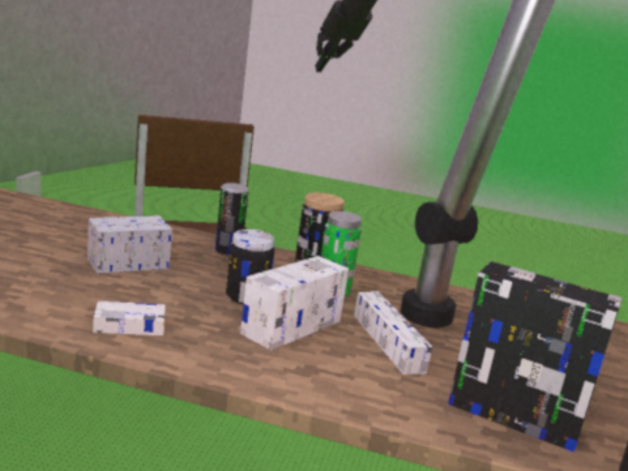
Operator: Kindly provide the distance between the spot at (599,385) and the can at (230,215). A rough figure will do. Tell me briefly.
Robot: My estimate is 687 mm.
Operator: Checking: how far is the spot at (599,385) from my camera right now? A rough figure will do. Tell me briefly.
Robot: 1045 mm or so.
Operator: whether the spot at (315,225) is farther from the viewer than the box at (533,352)
True or false?
Robot: True.
Operator: For the can at (230,215) and the jar at (248,260), how much farther from the camera is the first? A rough figure will do. Tell me briefly.
Robot: That's about 196 mm.
